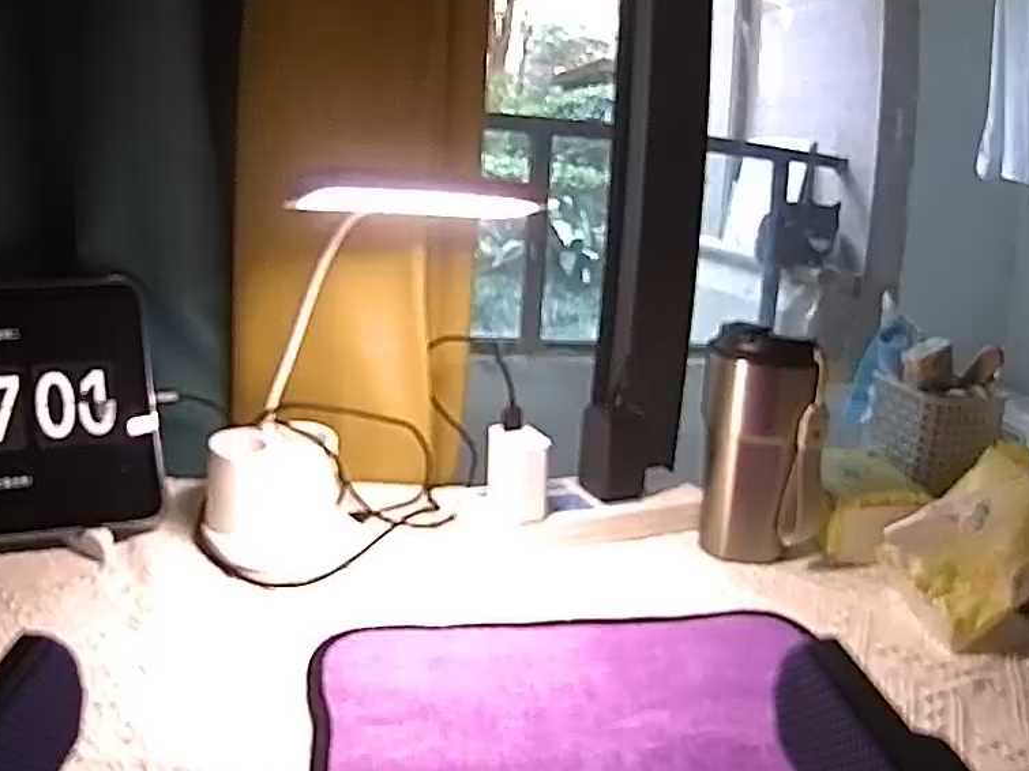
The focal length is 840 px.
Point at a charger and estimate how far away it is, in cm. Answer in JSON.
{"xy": [517, 465], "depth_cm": 56.7}
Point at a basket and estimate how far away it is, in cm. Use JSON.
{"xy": [939, 424], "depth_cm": 59.4}
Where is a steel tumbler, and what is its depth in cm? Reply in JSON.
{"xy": [755, 440], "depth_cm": 54.6}
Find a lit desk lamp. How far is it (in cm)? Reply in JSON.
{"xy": [278, 485], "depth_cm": 55.8}
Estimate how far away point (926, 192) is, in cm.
212.5
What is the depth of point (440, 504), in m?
0.653
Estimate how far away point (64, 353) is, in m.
0.555
